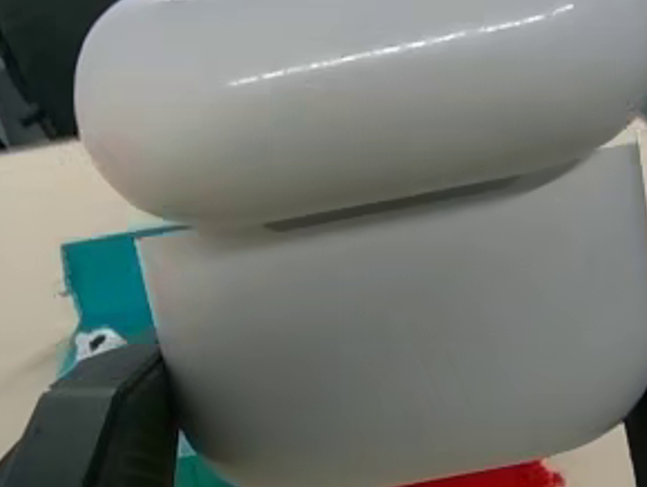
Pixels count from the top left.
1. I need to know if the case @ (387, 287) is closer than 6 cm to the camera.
no
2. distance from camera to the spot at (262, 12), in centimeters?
8.0 cm
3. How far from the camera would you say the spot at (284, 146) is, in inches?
3.0 in
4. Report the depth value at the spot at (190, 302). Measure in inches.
3.4 in
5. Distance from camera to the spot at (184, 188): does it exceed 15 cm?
no
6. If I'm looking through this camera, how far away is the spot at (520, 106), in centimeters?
7.7 cm
